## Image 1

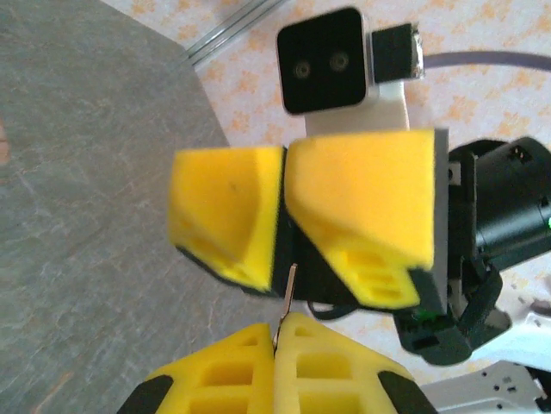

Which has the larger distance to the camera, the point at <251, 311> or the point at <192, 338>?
the point at <251, 311>
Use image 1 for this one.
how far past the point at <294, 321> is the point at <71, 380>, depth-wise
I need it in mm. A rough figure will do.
199 mm
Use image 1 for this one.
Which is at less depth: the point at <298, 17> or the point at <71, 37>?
the point at <71, 37>
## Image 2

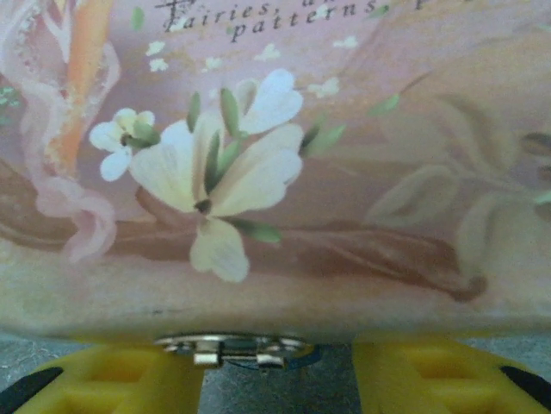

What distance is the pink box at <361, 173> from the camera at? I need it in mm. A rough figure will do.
43 mm
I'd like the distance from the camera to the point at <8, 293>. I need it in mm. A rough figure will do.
49 mm
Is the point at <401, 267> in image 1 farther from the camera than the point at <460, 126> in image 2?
yes
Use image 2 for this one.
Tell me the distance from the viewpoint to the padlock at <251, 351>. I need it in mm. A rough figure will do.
50 mm
